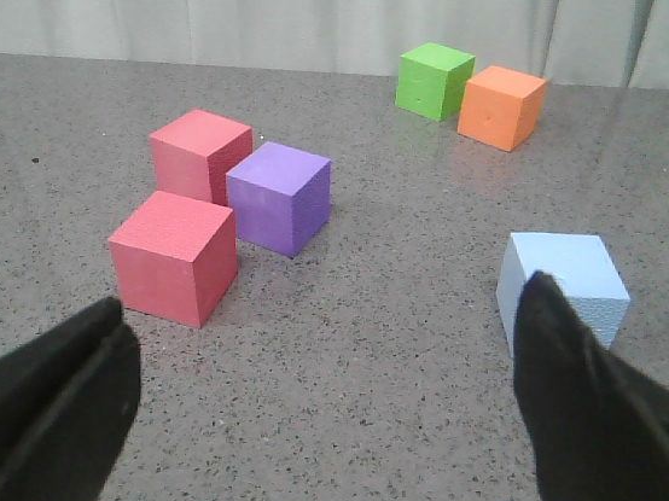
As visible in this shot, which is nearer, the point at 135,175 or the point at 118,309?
the point at 118,309

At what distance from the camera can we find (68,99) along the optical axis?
2.177ft

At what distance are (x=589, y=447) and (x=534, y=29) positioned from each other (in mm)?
705

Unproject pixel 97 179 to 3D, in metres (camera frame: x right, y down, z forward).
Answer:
(-0.216, -0.065, 0.541)

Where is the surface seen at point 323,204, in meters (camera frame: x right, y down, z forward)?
(-0.009, -0.037, 0.481)

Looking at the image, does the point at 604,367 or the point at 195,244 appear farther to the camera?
the point at 195,244

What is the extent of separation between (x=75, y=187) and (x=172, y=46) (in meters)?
0.291

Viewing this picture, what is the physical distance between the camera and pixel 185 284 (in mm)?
381

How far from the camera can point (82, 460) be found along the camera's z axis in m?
0.086

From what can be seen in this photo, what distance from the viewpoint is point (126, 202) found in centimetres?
51.6

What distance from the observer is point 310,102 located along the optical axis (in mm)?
678

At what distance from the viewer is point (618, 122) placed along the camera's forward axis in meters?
0.656

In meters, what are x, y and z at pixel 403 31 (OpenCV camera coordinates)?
(0.084, -0.265, 0.705)

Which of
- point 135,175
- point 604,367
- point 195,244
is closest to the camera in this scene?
point 604,367

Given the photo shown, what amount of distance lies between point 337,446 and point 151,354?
0.135m

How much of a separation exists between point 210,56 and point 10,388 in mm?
732

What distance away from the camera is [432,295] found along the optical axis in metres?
0.437

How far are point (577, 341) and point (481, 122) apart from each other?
1.788 feet

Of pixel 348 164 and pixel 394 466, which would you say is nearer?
pixel 394 466

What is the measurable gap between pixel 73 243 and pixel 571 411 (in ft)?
1.484

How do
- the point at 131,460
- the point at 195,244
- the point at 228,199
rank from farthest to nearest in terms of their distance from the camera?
the point at 228,199 > the point at 195,244 > the point at 131,460

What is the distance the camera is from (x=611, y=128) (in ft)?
2.116

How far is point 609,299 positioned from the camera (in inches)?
13.97
